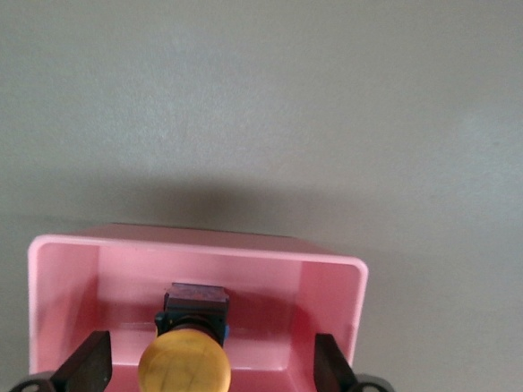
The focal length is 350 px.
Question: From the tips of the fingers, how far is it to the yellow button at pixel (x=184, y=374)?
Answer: That's about 1.0 inches.

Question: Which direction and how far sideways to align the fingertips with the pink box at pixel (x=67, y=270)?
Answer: Should be 2.8 inches left.

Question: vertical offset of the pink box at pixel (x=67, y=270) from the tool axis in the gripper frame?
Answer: Estimate: 1.3 inches up.

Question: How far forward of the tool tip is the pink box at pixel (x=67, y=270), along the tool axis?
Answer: 0.3 inches or so.

